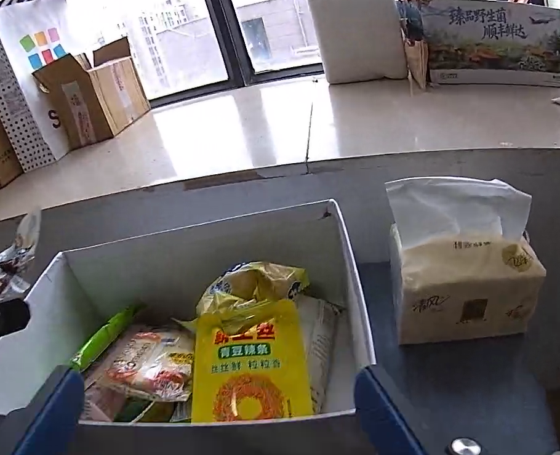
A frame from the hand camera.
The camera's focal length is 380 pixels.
| farthest of the green packet near x=105, y=337 and the yellow snack bag near x=250, y=370 | green packet |
| farthest of pixel x=207, y=294 and pixel x=477, y=414 | pixel x=207, y=294 |
| farthest of pixel x=538, y=289 and pixel x=34, y=420 | pixel x=538, y=289 |
| camera depth of the tissue pack near x=465, y=285 (inches) | 11.0 |
| the pinkish pack near x=148, y=365 camera range (inches) | 10.7 |
| pixel x=77, y=120 vs the blue-grey worktop near x=468, y=395 closest | blue-grey worktop near x=468, y=395 |
| camera-to-crumpled yellow bag near x=253, y=282 distance (inches) | 12.0 |
